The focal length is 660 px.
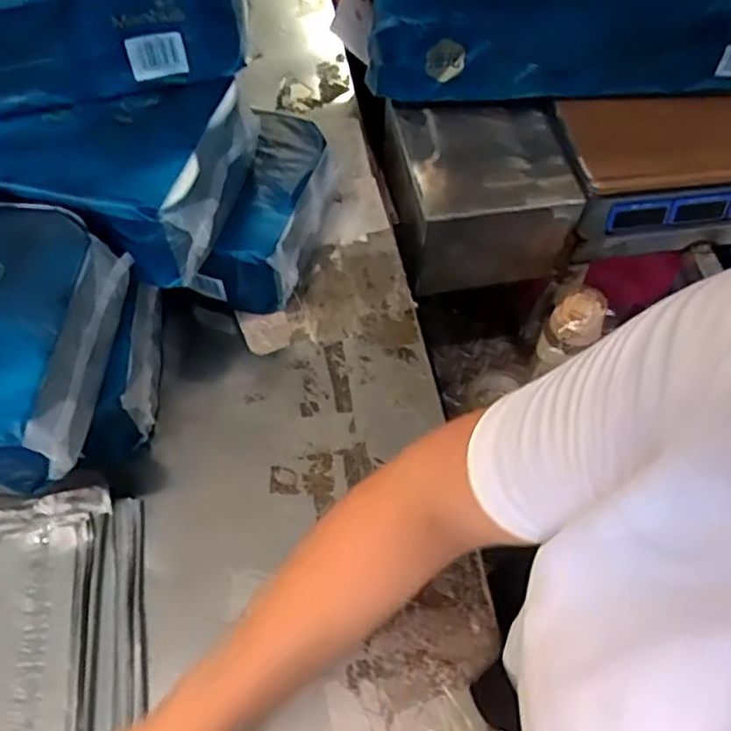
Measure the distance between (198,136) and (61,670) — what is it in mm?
494

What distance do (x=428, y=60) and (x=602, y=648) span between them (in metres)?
0.717

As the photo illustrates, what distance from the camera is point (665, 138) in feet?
3.049

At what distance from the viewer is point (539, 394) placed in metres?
0.328

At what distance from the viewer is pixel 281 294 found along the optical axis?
0.742 metres

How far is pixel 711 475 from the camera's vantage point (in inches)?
8.86

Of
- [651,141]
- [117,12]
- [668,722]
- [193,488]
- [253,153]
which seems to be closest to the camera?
[668,722]

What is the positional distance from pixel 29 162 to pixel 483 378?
0.704 m

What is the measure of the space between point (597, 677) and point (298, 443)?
451 millimetres

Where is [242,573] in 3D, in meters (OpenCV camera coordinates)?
(-0.118, 0.199, 0.634)

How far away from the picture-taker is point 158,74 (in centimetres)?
63.3

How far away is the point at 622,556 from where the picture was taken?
0.872 feet

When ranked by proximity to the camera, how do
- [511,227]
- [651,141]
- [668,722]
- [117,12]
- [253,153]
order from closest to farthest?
[668,722]
[117,12]
[253,153]
[511,227]
[651,141]

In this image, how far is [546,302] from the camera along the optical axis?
0.985 m

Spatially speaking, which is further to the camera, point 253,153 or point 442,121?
point 442,121

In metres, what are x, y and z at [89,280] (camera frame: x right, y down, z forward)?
(-0.235, -0.072, 0.565)

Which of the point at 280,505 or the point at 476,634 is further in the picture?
the point at 280,505

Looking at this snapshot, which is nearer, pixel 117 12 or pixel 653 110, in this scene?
pixel 117 12

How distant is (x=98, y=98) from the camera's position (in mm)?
633

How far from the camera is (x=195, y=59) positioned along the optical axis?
24.69 inches

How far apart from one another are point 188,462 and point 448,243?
401 millimetres

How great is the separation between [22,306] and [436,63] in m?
0.558

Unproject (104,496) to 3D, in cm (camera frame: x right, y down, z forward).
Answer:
(-25.3, 12.7, 64.5)
